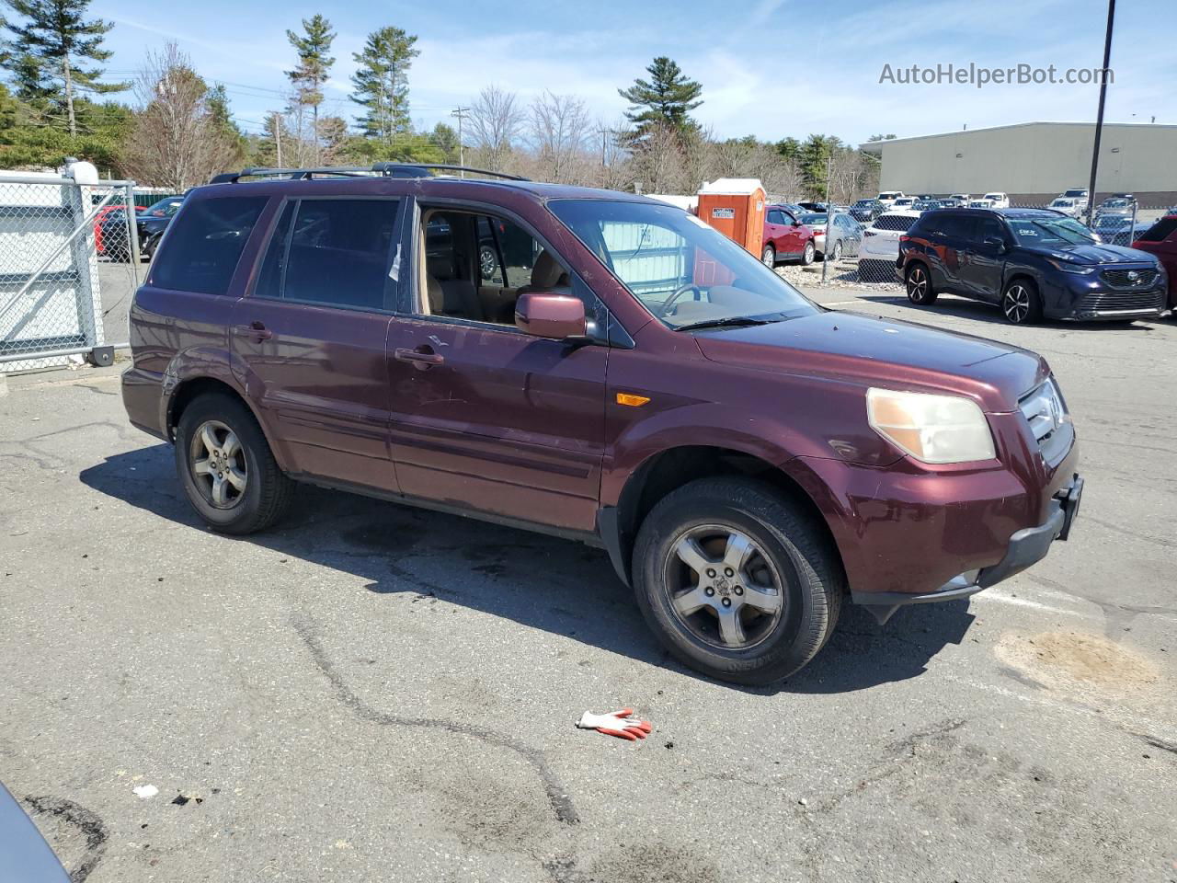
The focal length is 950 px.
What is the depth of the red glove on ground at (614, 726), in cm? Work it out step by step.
Edges: (581, 715), (652, 731)
True span ≈ 25.6 cm
Span in the image = sqrt((652 - 581)^2 + (731 - 715)^2) = 73 px
Depth = focal length * true span / span in the image = 950 * 25.6 / 73 = 333.2 cm
